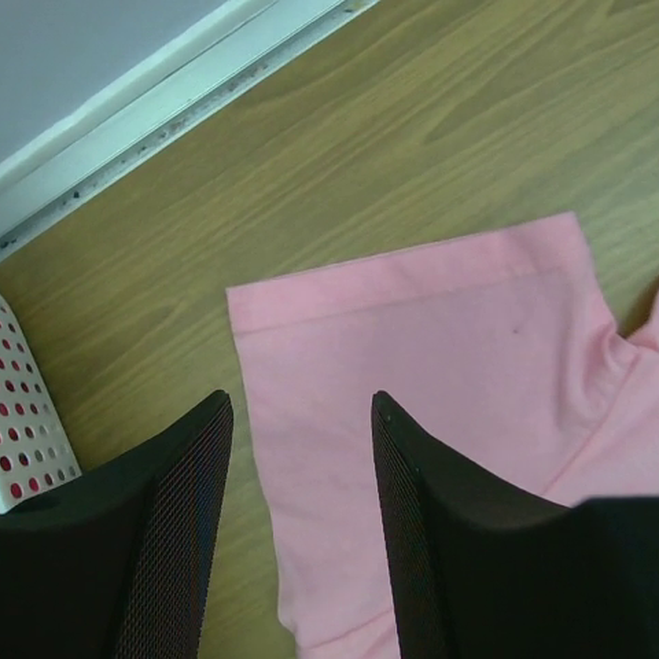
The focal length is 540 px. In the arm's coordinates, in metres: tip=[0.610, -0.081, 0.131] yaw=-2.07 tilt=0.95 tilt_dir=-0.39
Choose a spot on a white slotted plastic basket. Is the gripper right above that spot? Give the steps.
White slotted plastic basket: at (4, 422)
Spot straight below the gripper: (344, 381)
Offset right in the picture ~ -0.136 m
Offset up in the picture ~ -0.014 m
Picture right, in the arm's axes = (cos(yaw), sin(yaw)) = (cos(-2.07), sin(-2.07)) = (-0.479, -0.878)
Picture up, in the arm's axes = (-sin(yaw), cos(yaw)) = (0.878, -0.479)
Move = offset right * picture right + offset up * picture up = -0.136 * (-0.479, -0.878) + (-0.014) * (0.878, -0.479) = (0.053, 0.126) m
Goal = tip + move = (0.610, -0.081) + (0.053, 0.126) = (0.663, 0.045) m
Distance to move = sqrt(0.053**2 + 0.126**2) = 0.137 m
Lined up (within 0.02 m)? 0.137 >= 0.02, so no
